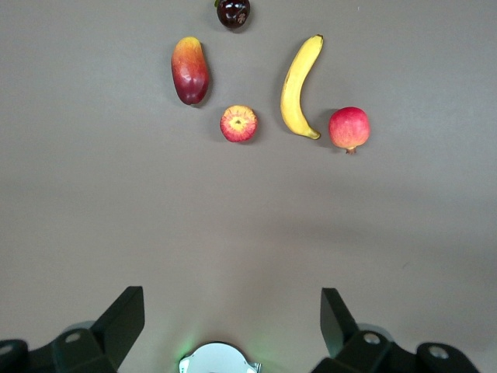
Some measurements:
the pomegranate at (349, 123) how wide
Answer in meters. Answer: 0.076 m
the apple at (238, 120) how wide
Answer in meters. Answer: 0.069 m
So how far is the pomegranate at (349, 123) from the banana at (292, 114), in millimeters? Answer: 108 mm
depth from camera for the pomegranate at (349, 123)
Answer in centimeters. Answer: 54.1 cm
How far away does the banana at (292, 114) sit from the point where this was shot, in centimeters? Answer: 57.5 cm
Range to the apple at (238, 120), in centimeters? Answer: 55.5 cm
